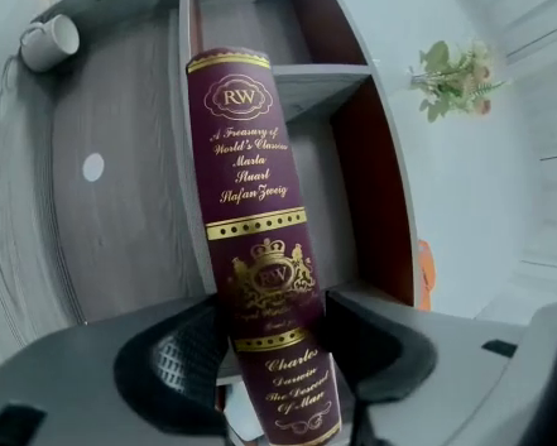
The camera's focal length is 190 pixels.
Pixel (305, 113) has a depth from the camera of 26.2 centimetres.
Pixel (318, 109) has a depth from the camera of 25.5 centimetres.
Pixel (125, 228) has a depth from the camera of 26.2 centimetres.
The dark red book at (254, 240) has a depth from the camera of 7.7 centimetres.
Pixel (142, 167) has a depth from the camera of 25.8 centimetres.
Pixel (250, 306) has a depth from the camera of 7.9 centimetres.
